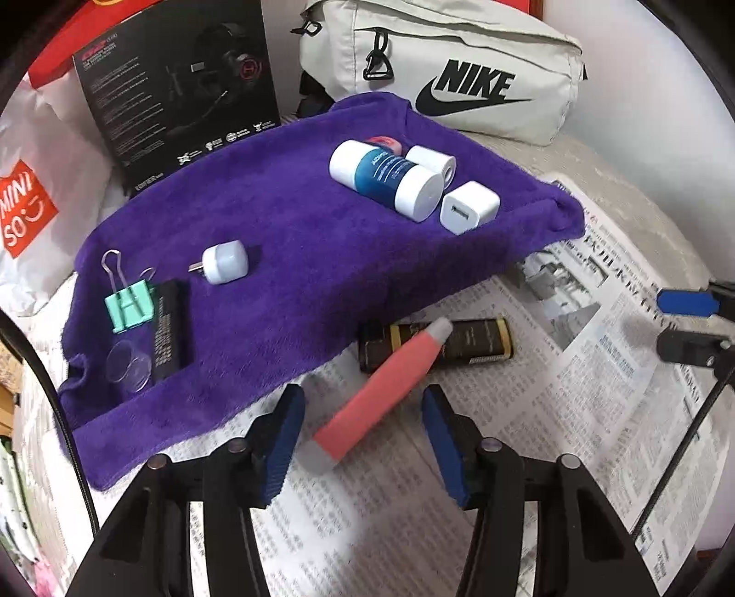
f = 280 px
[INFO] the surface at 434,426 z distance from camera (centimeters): 9.9
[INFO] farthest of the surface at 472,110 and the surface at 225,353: surface at 472,110
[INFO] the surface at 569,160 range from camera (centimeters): 25.8
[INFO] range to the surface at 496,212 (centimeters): 15.6
